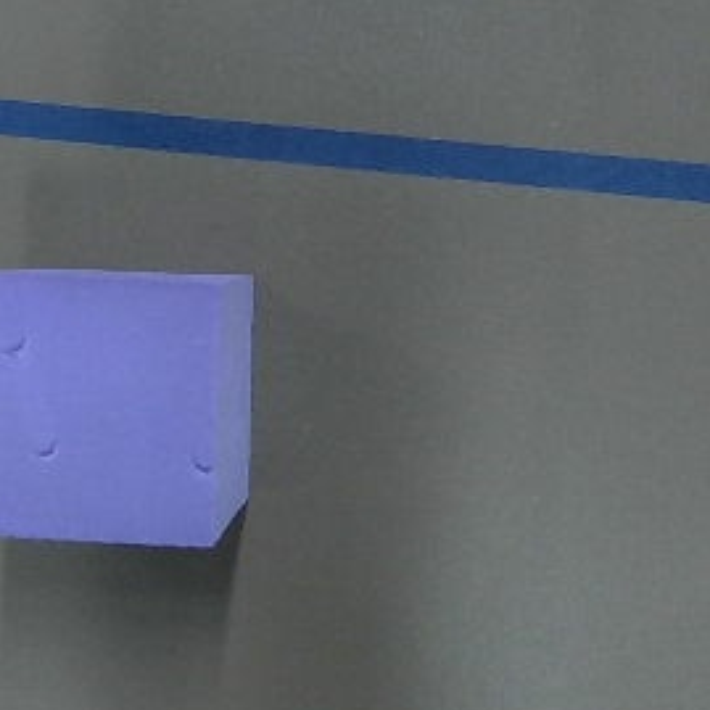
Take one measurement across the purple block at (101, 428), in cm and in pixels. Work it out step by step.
True span ~ 6.1 cm
Opposite edges: (98, 540), (107, 274)
Span in pixels = sqrt((107 - 98)**2 + (540 - 274)**2) = 266 px
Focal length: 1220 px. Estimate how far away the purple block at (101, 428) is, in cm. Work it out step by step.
Depth = focal length * true span / span in pixels = 1220 * 6.1 / 266 = 28.0 cm
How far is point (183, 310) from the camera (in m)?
0.278
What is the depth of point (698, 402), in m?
0.327
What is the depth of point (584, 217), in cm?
33.0
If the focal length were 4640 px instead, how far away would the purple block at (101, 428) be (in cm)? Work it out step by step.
Depth = focal length * true span / span in pixels = 4640 * 6.1 / 266 = 106.4 cm
